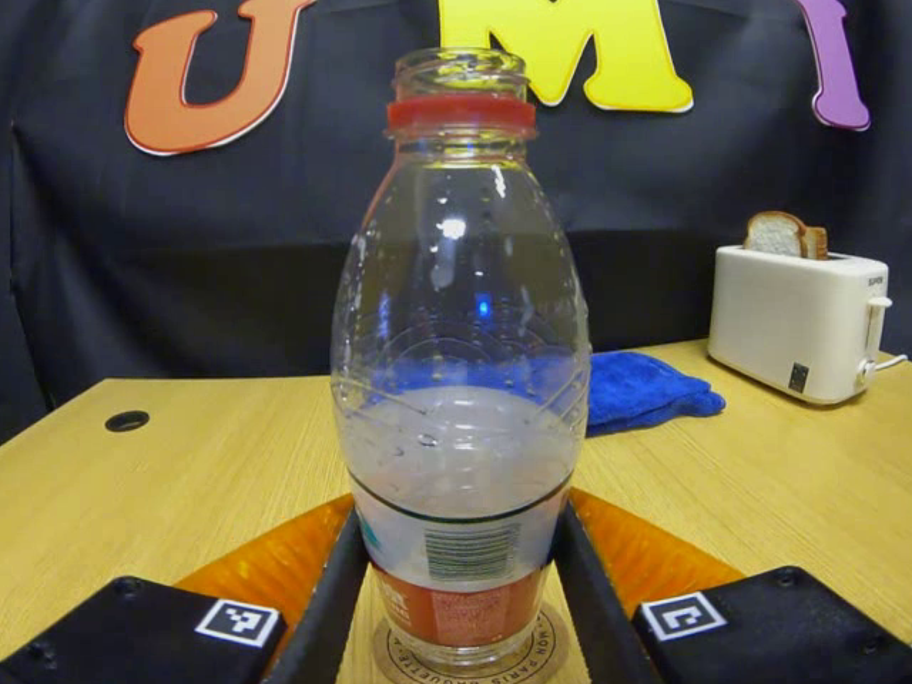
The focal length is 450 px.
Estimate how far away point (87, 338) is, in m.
0.50
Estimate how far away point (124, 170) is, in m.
0.44
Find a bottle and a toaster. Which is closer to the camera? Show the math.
Bottle: at (458, 378), depth ≈ 8.5 cm
Toaster: at (800, 307), depth ≈ 32.8 cm
Compare the depths: 8.5 < 32.8
Closer: bottle
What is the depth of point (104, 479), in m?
0.26
